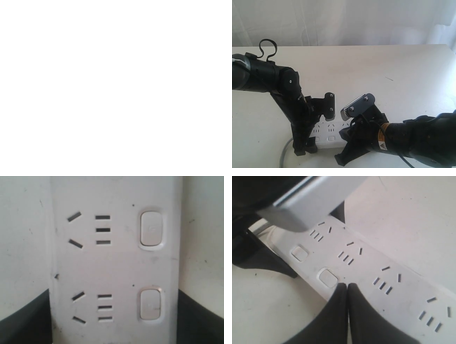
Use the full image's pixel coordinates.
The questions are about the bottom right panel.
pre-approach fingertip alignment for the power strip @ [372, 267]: Right: 2.3 centimeters, up: 1.4 centimeters
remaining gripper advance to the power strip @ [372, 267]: 2.1 centimeters
